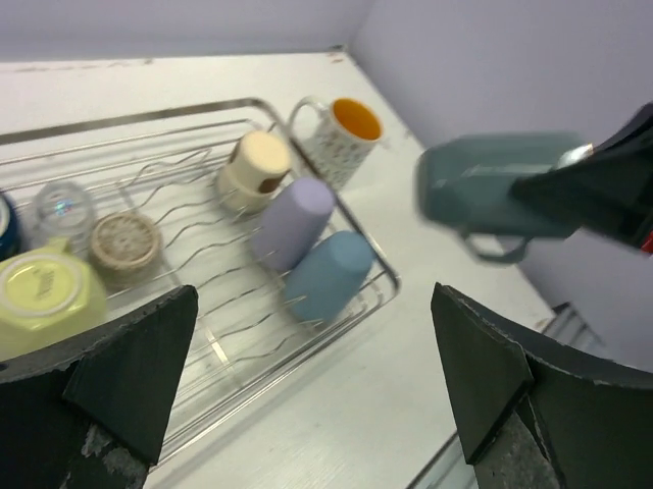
(1) I want to know how far pixel (485, 51) is from the camera. No need to be exact.
Solution: 731 mm
(2) Guess how far pixel (515, 149) is from the lens. No need to be exact.
Solution: 267 mm
(3) pixel (487, 384) further than 50 mm from cam
Answer yes or no.
Solution: yes
(4) Is pixel (542, 194) further away from the camera than pixel (471, 317)? Answer yes or no.
Solution: yes
(5) Say the depth of pixel (195, 419). No need to be exact.
Solution: 395 mm
(6) How far away from the viewer does pixel (321, 209) sit? No need to be exact.
Solution: 428 mm
(7) Work out how far pixel (321, 209) is from pixel (542, 194). No need to be exact.
Solution: 227 mm
(8) Estimate, in the real 3D scene, the distance from pixel (515, 149) to pixel (195, 419). No need to be exact.
Solution: 376 mm
